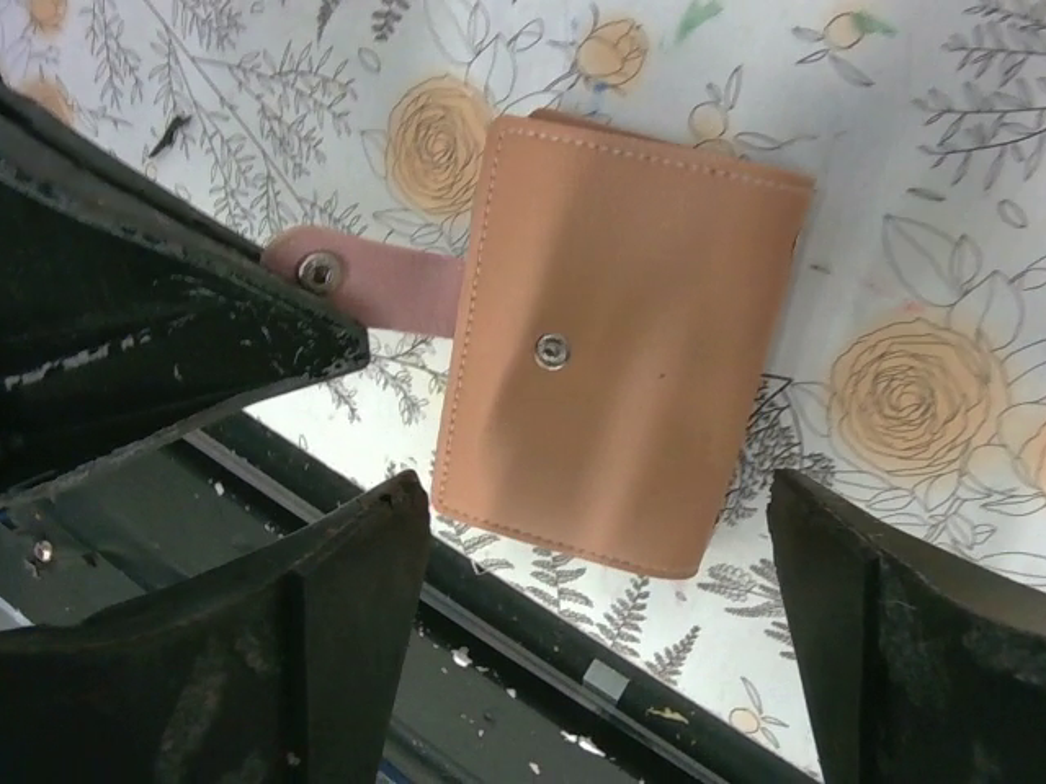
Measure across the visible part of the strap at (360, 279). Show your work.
Actual span ≈ 1.9 cm
Opposite edges: (352, 318), (370, 240)
Apparent span = √((370 − 352)² + (318 − 240)²) = 80 px
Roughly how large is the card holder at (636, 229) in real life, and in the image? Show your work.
Actual span ≈ 10.5 cm
Opposite edges: (548, 548), (656, 140)
Apparent span = √((656 − 548)² + (548 − 140)²) = 422 px
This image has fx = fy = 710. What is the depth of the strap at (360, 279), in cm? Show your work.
Depth = focal length × actual span / apparent span = 710 × 1.9 / 80 = 16.9 cm
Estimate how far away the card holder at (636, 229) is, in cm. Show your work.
Depth = focal length × actual span / apparent span = 710 × 10.5 / 422 = 17.7 cm
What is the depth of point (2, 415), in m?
0.127
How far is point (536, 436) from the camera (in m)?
0.181
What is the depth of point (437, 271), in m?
0.178
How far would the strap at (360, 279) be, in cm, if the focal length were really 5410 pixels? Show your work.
Depth = focal length × actual span / apparent span = 5410 × 1.9 / 80 = 128.5 cm
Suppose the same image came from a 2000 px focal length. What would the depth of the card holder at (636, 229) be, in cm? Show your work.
Depth = focal length × actual span / apparent span = 2000 × 10.5 / 422 = 49.8 cm
